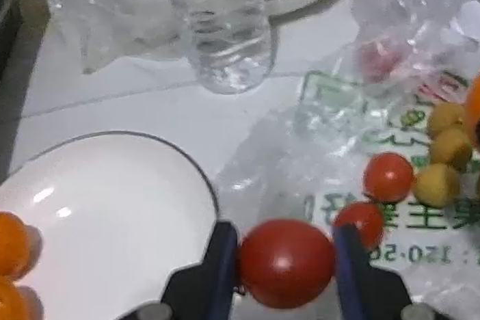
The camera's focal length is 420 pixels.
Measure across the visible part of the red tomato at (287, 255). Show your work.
Actual span ≈ 2.6 cm
Edge pixels: (287, 218), (287, 310)
Span in pixels = 310 − 218 = 92 px
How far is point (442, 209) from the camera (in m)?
0.22
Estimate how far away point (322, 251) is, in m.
0.11
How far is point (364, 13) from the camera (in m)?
0.28
